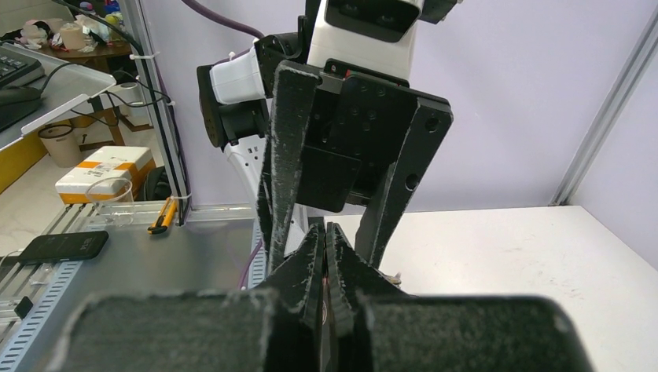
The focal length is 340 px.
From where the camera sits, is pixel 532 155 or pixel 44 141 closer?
pixel 532 155

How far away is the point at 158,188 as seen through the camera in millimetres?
1203

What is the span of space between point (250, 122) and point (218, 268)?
1.044 ft

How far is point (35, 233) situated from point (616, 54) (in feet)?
8.06

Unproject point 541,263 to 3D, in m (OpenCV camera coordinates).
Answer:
(0.460, 0.168, 0.729)

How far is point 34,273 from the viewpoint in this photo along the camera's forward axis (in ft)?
2.13

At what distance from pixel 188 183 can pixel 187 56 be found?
286 millimetres

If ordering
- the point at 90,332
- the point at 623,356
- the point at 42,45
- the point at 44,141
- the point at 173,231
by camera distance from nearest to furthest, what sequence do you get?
1. the point at 90,332
2. the point at 623,356
3. the point at 173,231
4. the point at 42,45
5. the point at 44,141

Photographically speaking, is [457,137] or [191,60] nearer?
[191,60]

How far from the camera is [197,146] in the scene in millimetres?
739

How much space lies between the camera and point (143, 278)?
64.9 centimetres

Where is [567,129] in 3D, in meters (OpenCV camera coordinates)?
(0.582, -0.137, 0.824)

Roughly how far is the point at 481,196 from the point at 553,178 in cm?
19.9

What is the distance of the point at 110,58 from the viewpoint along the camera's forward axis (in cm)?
202.8

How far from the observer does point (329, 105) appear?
189 mm

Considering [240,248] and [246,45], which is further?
[240,248]

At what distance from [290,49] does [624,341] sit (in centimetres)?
72.8

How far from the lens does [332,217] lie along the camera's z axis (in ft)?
2.70

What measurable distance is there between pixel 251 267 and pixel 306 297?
0.65m

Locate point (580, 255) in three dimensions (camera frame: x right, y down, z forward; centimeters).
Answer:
(56.3, 15.6, 75.2)

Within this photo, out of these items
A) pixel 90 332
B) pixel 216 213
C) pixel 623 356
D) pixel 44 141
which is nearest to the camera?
pixel 90 332

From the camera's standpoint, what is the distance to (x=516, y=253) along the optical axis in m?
0.75

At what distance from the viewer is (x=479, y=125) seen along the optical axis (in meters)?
0.79
